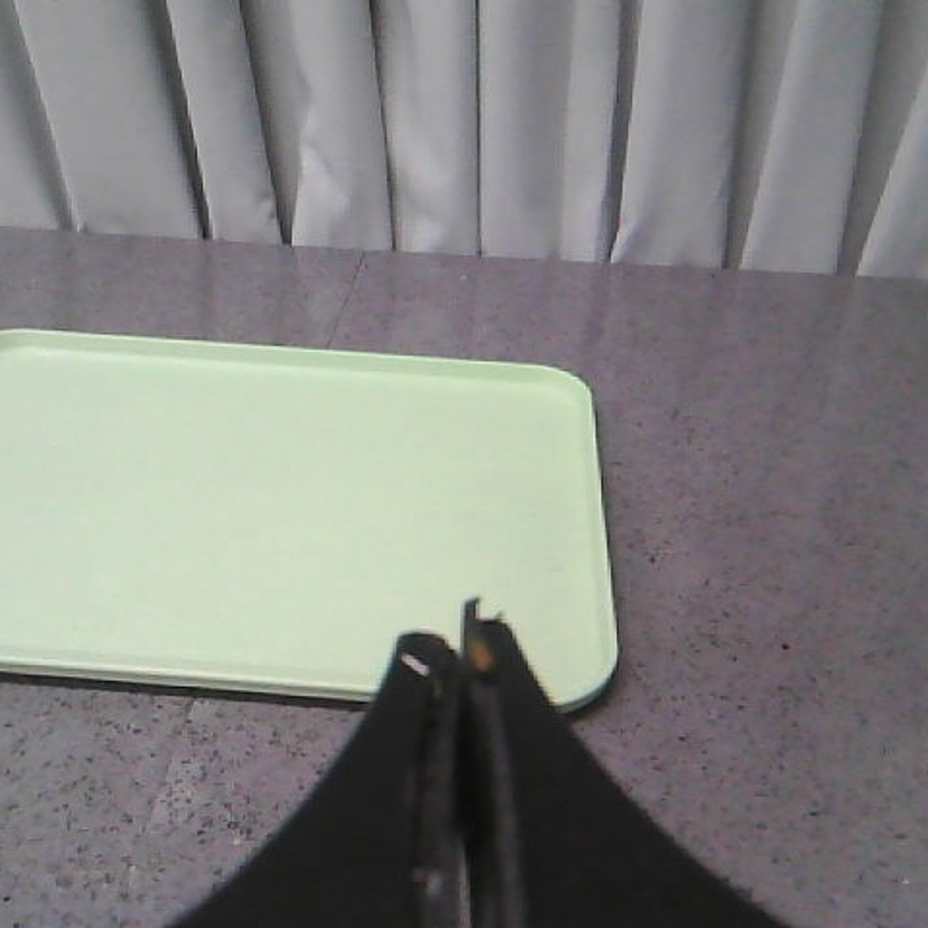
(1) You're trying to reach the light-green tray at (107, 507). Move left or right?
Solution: From what I can see, left.
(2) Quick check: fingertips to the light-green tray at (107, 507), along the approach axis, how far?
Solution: Looks like 12.6 in.
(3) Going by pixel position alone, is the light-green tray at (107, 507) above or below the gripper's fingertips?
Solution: The light-green tray at (107, 507) appears above the gripper's fingertips in the picture.
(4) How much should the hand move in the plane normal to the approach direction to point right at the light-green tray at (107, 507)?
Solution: You'd move 6.5 in left and 4.7 in down.
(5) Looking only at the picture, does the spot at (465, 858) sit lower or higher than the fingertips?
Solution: The spot at (465, 858) is lower in the picture.
